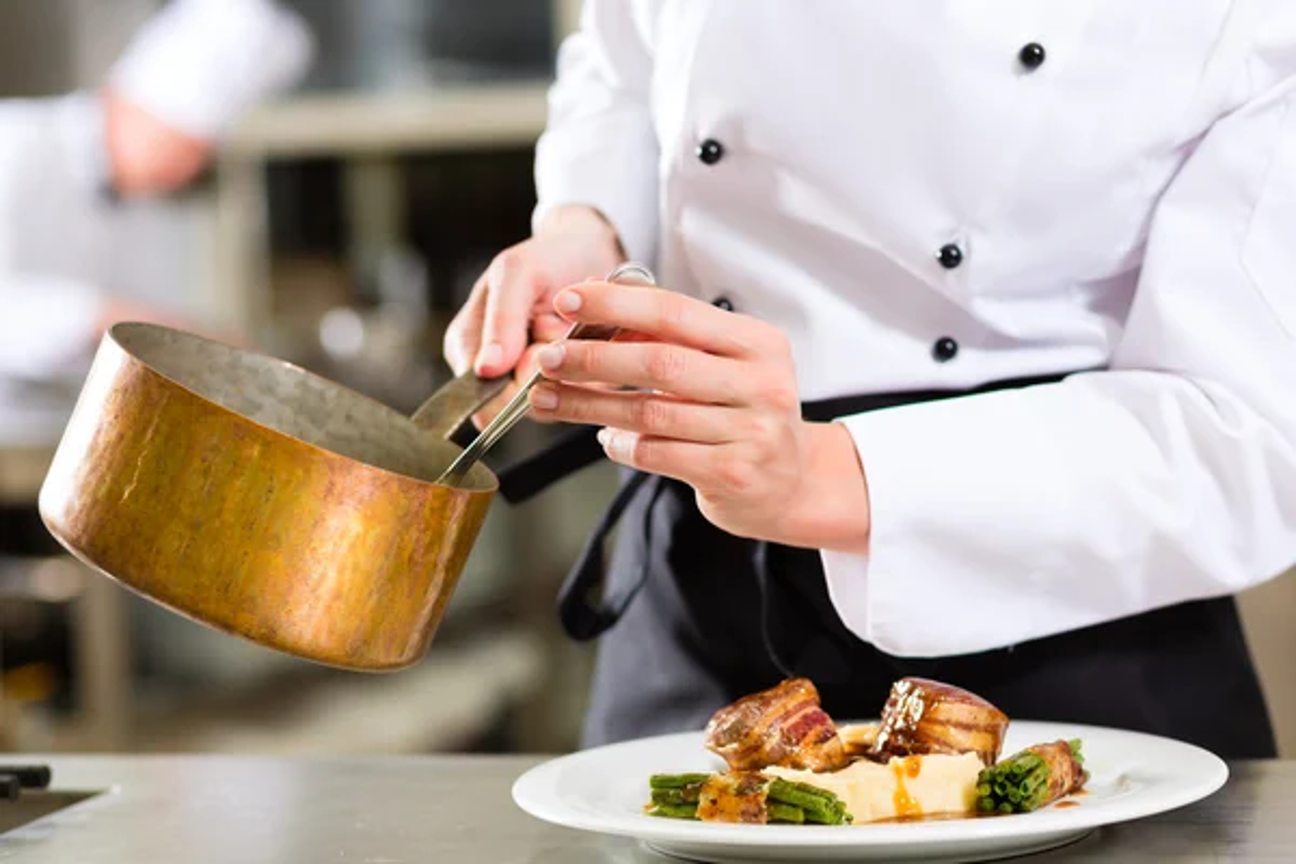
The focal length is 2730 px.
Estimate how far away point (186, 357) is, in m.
1.229
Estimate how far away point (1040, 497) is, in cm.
127.5
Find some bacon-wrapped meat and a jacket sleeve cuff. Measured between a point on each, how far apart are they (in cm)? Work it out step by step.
Bacon-wrapped meat: at (776, 731), depth ≈ 117.7 cm
Jacket sleeve cuff: at (953, 530), depth ≈ 128.0 cm
Difference in the image plane ≈ 12.1 cm
Depth difference = 128.0 − 117.7 = 10.3 cm
Distance = √(difference in the image plane² + depth difference²) = √(12.1² + 10.3²) = 15.9 cm
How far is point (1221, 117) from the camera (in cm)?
133.7
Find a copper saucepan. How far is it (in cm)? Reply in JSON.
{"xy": [268, 497], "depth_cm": 109.4}
